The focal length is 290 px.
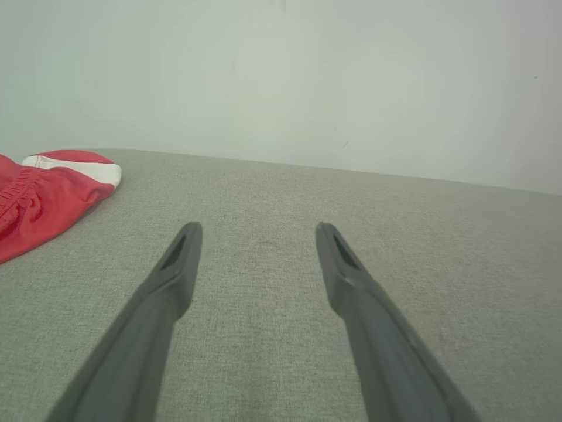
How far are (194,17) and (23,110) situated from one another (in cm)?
42.3

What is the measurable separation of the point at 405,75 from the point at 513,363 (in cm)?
57.3

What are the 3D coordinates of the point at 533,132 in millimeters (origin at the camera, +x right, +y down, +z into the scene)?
(599, -186, 720)

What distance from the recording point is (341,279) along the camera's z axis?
0.08 meters

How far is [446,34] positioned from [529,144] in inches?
14.17

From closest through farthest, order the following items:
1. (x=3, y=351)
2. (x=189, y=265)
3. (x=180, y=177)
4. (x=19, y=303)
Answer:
1. (x=189, y=265)
2. (x=3, y=351)
3. (x=19, y=303)
4. (x=180, y=177)

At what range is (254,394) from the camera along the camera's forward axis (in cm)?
17.1

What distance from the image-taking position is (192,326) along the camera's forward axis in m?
0.20

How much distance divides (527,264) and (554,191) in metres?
0.68

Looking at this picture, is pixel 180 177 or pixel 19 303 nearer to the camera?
pixel 19 303

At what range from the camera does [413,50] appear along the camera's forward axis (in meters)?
0.60

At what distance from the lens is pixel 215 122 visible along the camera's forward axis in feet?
2.04

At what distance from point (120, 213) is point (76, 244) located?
2.29 inches

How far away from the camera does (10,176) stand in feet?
0.94

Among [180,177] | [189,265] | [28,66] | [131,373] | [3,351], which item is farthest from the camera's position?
[28,66]

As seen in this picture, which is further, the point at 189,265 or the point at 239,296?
the point at 239,296

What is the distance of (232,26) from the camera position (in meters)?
0.54

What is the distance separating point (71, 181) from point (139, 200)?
7.3cm

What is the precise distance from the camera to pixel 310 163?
0.69m

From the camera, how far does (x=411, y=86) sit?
0.64 m

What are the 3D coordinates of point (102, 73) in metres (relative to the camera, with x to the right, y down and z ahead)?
(-0.363, -0.283, 0.543)

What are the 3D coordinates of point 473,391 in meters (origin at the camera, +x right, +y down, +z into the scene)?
(0.132, 0.124, 0.197)

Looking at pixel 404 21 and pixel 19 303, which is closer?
pixel 19 303
